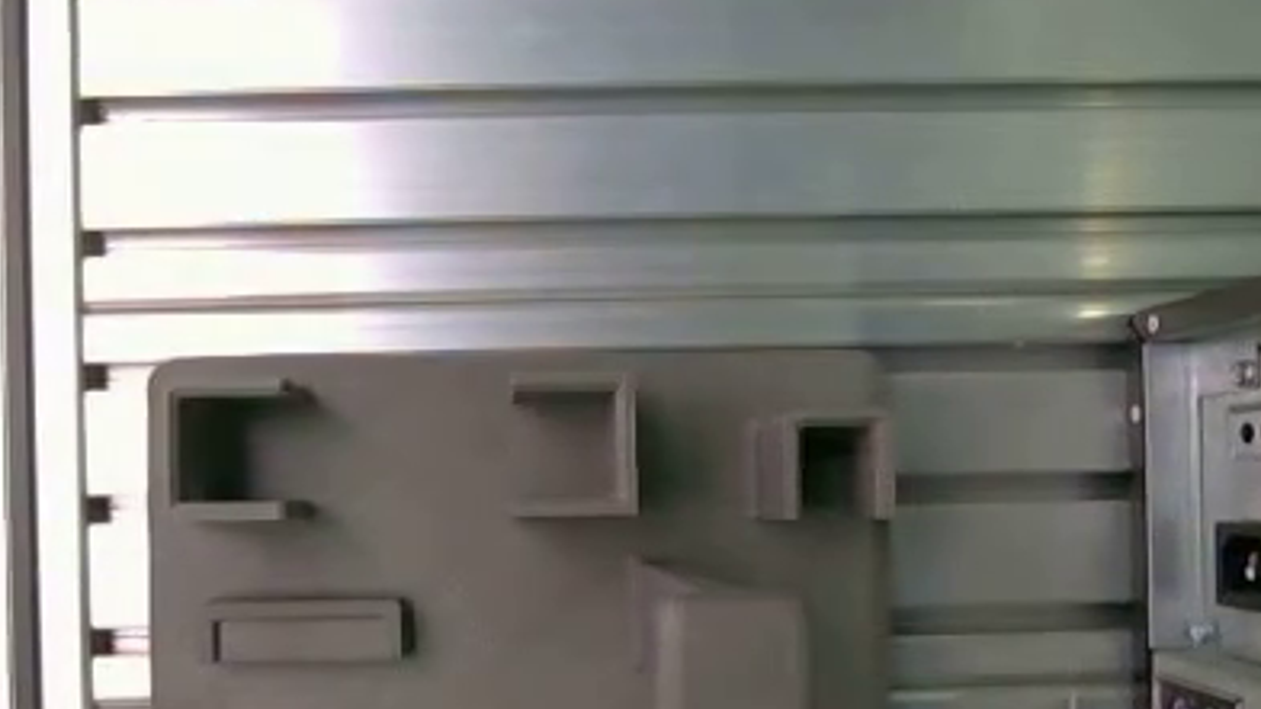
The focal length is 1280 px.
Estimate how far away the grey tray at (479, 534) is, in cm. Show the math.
Actual size ~ 21.7 cm
Edge pixels: (155, 706), (887, 693)
Size in pixels = sqrt((887 - 155)**2 + (706 - 693)**2) = 732 px
Depth = focal length * actual size / size in pixels = 1280 * 21.7 / 732 = 37.9 cm
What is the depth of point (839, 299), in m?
0.39
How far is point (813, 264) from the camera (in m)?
0.39
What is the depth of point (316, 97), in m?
0.38
